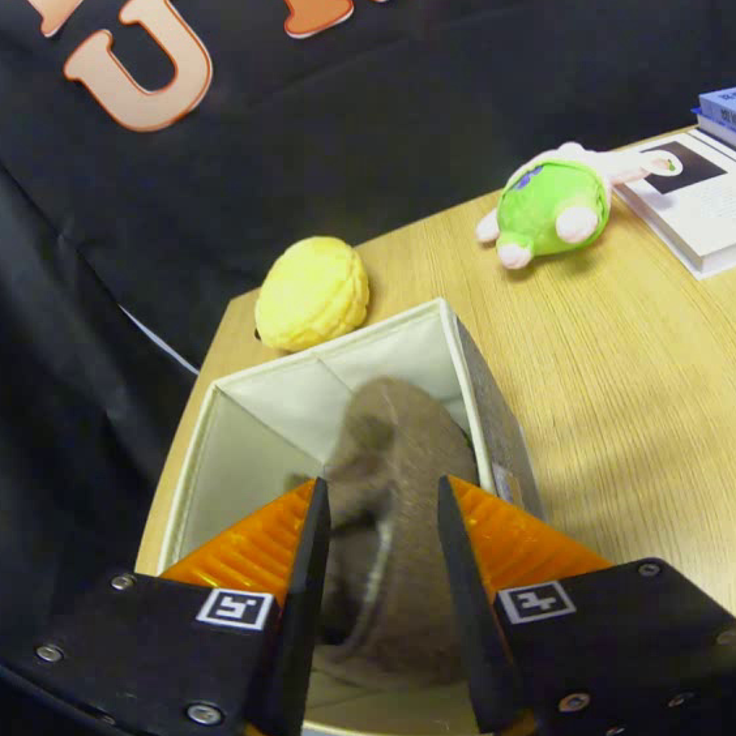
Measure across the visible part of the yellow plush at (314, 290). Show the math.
Physical span ≈ 14.7 cm
Opposite edges: (254, 310), (364, 274)
Span in pixels = √((364 - 254)² + (310 - 274)²) = 116 px
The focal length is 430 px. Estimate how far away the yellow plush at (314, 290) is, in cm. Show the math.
Distance = focal length × physical span / span in pixels = 430 × 14.7 / 116 = 54.5 cm
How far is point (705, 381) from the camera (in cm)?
27.2
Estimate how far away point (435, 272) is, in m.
0.564
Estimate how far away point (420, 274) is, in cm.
57.8
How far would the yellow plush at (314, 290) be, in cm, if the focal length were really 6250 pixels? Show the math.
Distance = focal length × physical span / span in pixels = 6250 × 14.7 / 116 = 792.0 cm
